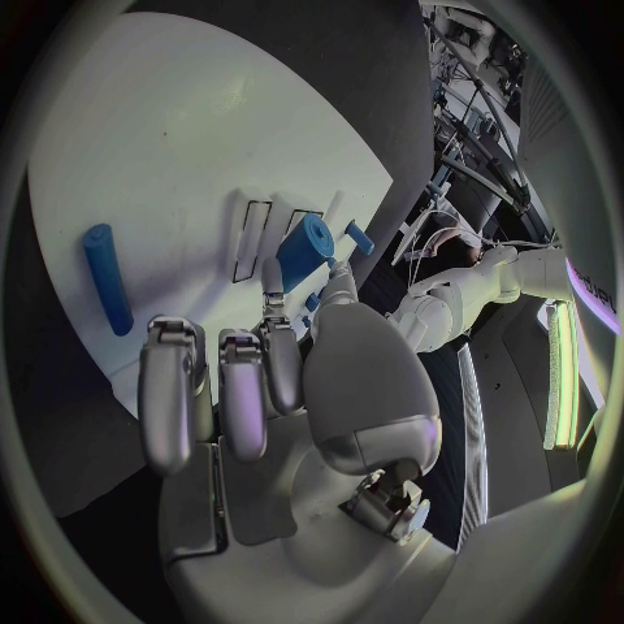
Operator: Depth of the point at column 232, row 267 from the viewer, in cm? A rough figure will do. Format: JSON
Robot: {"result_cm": 12}
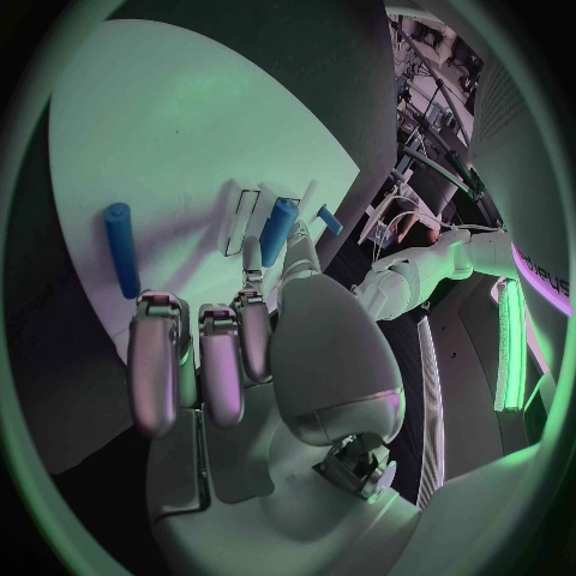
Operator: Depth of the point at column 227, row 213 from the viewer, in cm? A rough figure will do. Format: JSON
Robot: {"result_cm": 12}
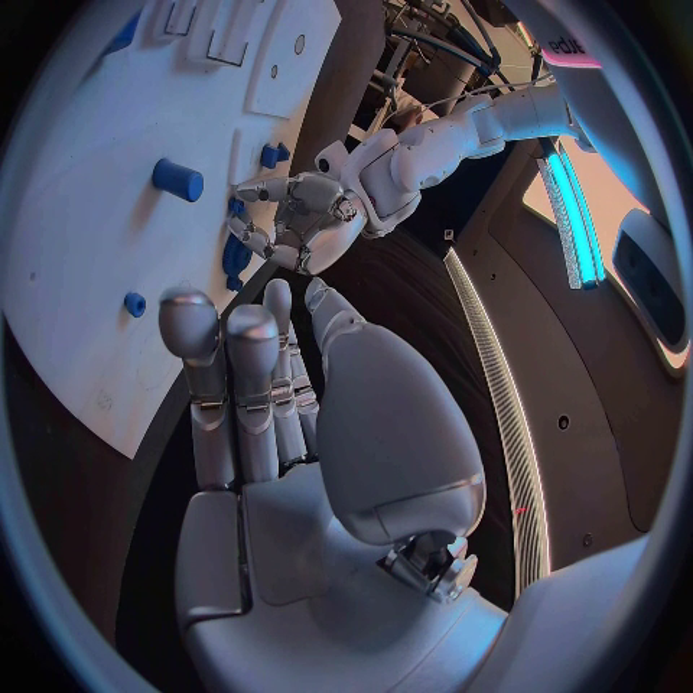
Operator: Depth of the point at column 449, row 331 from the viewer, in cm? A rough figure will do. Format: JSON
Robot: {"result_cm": 159}
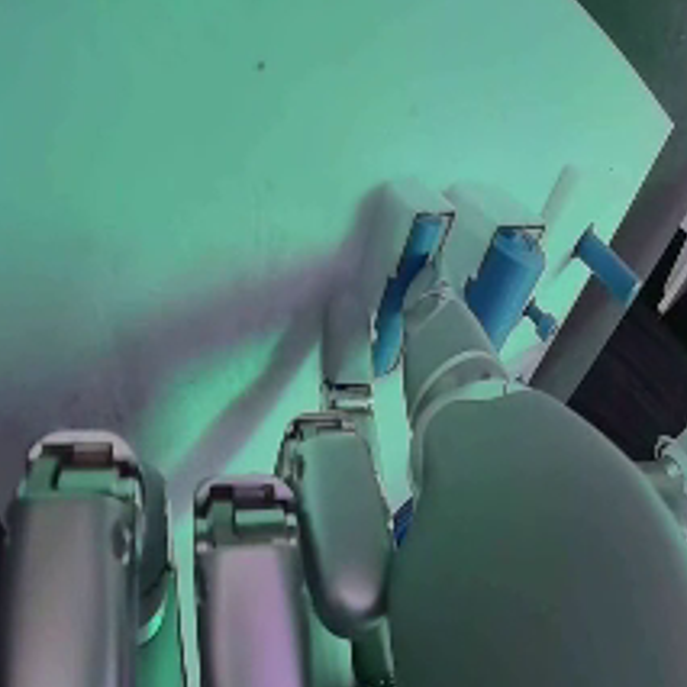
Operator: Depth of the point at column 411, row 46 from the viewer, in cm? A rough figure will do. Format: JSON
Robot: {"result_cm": 10}
